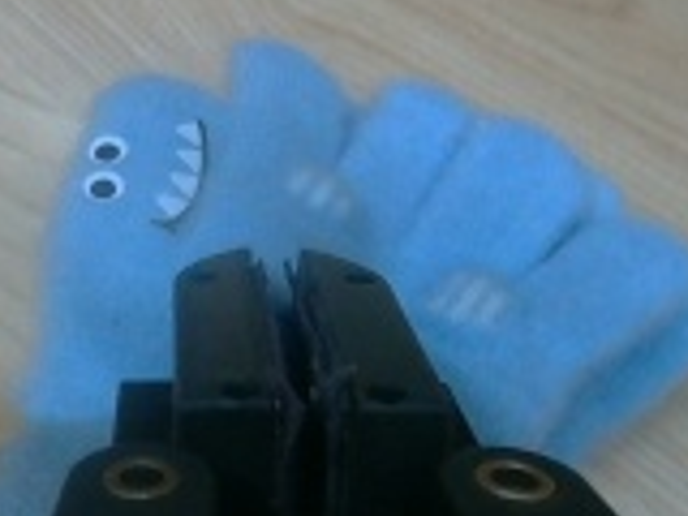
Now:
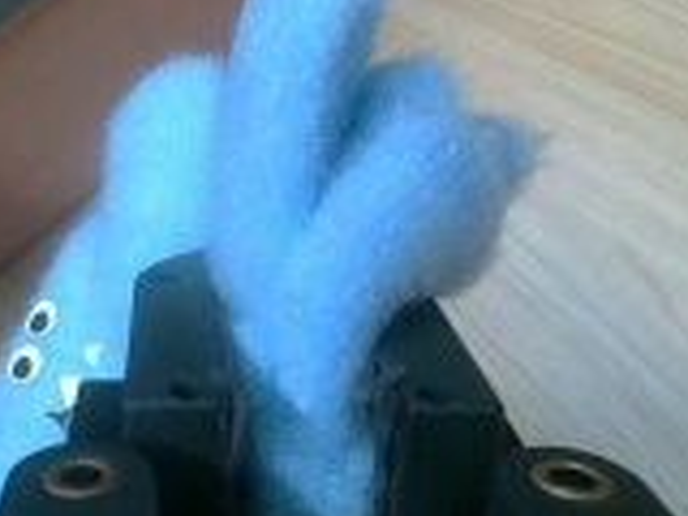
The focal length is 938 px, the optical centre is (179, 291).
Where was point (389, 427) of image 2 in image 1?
on the gripper
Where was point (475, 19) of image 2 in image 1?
out of view
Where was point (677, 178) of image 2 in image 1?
out of view
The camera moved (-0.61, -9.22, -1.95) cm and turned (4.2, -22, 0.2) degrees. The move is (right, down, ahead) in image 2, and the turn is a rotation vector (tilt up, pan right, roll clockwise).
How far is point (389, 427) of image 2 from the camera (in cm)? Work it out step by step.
In image 1: it moves with the camera, so can't triangulate
Estimated depth ≈ 8.0 cm
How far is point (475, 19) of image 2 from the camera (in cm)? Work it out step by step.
In image 1: out of view, so can't triangulate
Estimated depth ≈ 26.9 cm
